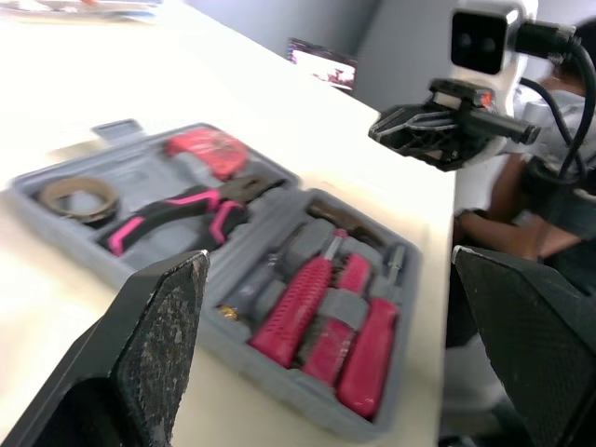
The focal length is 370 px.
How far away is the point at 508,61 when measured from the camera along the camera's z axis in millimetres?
229

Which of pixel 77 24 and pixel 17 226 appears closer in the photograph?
pixel 17 226

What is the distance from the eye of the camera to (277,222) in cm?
27.3

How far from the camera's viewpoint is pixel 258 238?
9.76 inches

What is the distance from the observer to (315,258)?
260 millimetres

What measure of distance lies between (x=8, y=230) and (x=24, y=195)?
21 mm

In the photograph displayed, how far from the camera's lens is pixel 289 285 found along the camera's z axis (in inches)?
9.22

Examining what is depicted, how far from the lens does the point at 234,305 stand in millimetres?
201

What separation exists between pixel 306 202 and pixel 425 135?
11.9cm

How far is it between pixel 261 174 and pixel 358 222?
98 mm

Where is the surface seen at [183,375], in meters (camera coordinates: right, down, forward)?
(-0.026, 0.033, 0.081)

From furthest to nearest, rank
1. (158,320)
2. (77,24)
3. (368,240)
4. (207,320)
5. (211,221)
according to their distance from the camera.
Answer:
(77,24) → (368,240) → (211,221) → (207,320) → (158,320)

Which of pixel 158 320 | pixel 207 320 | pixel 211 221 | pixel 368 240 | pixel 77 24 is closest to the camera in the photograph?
pixel 158 320

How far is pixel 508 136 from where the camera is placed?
224mm

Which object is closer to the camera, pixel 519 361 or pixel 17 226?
pixel 519 361

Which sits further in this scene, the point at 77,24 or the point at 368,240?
the point at 77,24

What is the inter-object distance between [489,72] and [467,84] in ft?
0.05

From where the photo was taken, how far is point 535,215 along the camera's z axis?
2.708 feet

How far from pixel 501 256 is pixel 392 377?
14.3 centimetres

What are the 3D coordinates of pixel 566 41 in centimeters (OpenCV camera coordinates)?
(15.0, -10.6, 20.4)

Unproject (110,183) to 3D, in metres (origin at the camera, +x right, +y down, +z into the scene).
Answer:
(-0.125, -0.028, 0.235)

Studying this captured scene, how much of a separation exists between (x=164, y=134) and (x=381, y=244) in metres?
0.21

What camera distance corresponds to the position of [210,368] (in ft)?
0.58
